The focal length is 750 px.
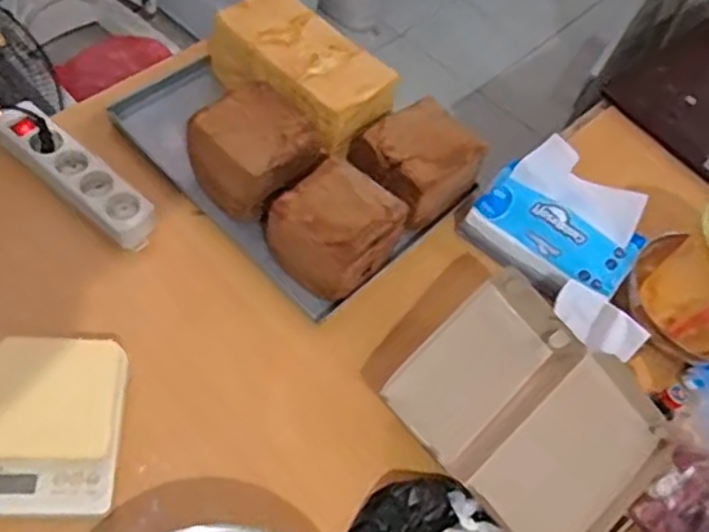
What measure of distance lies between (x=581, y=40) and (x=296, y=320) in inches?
64.88

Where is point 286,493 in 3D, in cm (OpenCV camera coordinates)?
(-7.5, 24.9, 81.6)

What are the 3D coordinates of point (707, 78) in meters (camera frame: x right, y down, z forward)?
(0.529, -0.283, 1.153)

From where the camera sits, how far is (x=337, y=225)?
0.77 meters

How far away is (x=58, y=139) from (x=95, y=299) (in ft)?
0.65

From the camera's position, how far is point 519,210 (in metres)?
0.86

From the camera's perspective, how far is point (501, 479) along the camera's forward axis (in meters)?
0.74

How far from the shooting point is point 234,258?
0.85 metres

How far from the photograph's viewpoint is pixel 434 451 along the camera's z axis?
761 millimetres

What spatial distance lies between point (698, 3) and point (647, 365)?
2.972ft

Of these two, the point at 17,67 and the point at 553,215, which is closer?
the point at 553,215

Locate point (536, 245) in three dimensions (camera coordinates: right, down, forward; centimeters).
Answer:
(20.6, -2.4, 86.4)

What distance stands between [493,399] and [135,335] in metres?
0.40

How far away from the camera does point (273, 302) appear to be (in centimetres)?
85.2

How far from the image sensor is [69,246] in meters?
0.82

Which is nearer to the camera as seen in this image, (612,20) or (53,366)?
(53,366)

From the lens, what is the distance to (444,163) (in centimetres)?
85.4

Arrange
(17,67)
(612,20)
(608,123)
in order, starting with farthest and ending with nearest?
(612,20) > (17,67) > (608,123)

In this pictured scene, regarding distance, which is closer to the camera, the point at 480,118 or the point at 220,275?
the point at 220,275

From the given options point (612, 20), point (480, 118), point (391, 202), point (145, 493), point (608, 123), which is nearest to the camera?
point (145, 493)

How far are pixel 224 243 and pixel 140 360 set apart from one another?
0.17 m

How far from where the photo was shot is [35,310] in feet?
2.63

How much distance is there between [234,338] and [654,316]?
19.06 inches
